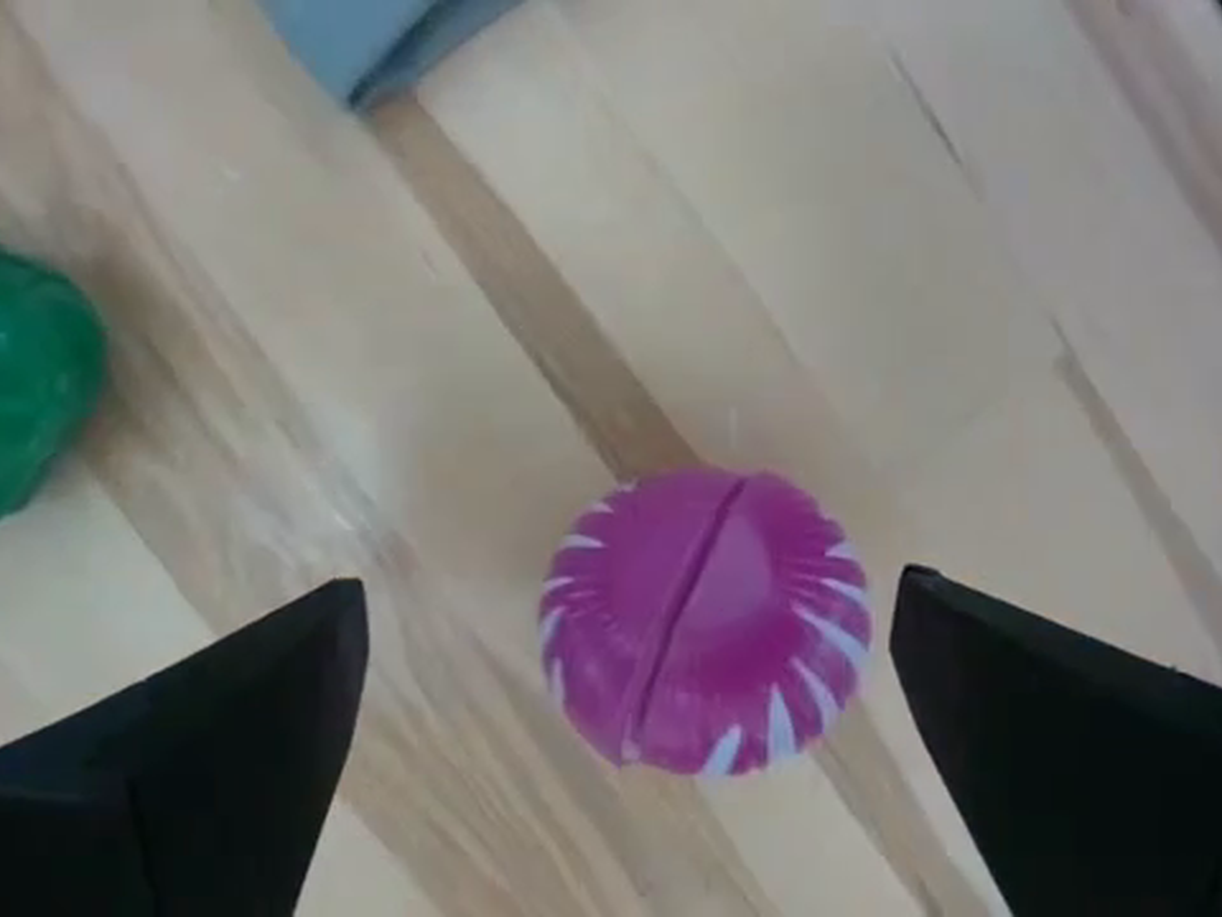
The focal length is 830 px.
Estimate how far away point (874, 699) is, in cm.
17.2
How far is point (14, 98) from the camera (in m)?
0.167
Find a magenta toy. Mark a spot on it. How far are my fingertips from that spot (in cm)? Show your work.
Where the fingertips would meet: pixel (624, 611), depth ≈ 11.0 cm
Magenta toy: pixel (706, 625), depth ≈ 12.7 cm
Forward = object depth - fingertip depth = 12.7 - 11.0 = 1.7 cm
Right of the fingertips ≈ 1.4 cm
Down from the fingertips ≈ 0.5 cm
Total distance = sqrt(forward^2 + right^2 + down^2) = sqrt(1.7^2 + 1.4^2 + 0.5^2) = 2.3 cm
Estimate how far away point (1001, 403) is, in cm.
16.4
